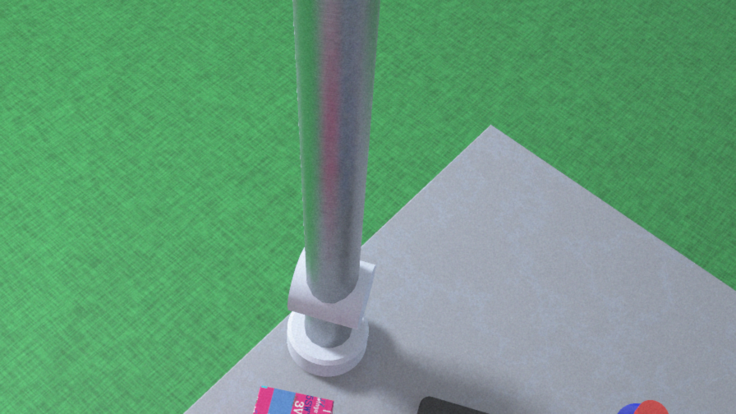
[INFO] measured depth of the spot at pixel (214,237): 2.06 m
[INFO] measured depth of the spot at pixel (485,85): 2.37 m
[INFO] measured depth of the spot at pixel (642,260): 1.14 m
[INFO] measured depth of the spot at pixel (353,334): 1.01 m
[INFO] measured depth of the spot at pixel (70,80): 2.27 m
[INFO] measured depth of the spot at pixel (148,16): 2.41 m
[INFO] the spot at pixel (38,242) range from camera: 2.01 m
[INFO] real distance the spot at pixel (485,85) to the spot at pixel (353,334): 1.46 m
